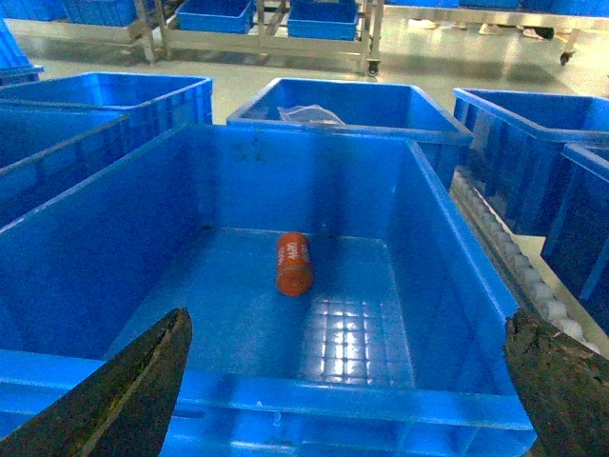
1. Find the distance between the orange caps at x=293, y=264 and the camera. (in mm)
457 millimetres
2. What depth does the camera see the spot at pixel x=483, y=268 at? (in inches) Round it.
10 inches
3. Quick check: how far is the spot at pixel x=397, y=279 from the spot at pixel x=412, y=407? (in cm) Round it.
34 centimetres
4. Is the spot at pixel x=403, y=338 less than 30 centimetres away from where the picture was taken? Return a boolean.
False
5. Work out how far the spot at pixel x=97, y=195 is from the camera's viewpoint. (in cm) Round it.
34 centimetres
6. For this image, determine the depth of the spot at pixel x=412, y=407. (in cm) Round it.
15 centimetres
